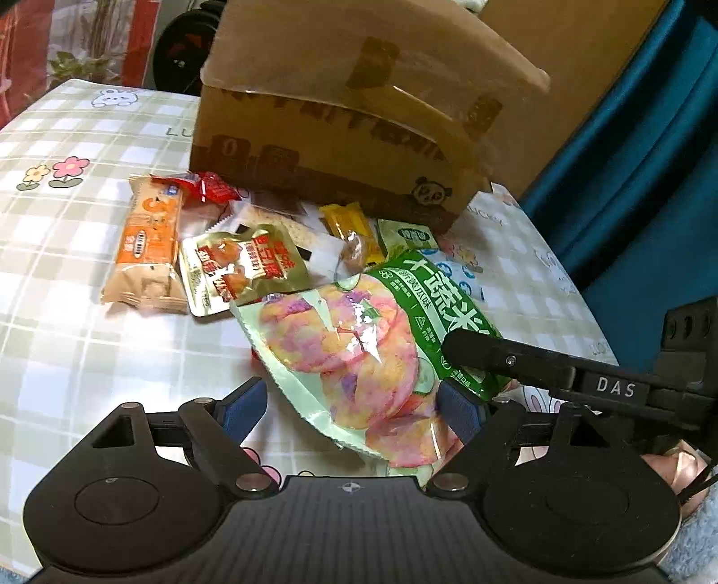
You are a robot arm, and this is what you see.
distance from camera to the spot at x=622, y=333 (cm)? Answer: 47.0cm
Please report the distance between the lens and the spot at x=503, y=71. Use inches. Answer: 7.9in
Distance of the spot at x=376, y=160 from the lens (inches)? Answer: 10.6in
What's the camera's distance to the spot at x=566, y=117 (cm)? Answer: 53.1cm
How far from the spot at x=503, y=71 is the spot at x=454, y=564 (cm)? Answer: 29.4cm
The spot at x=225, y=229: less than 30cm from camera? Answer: yes
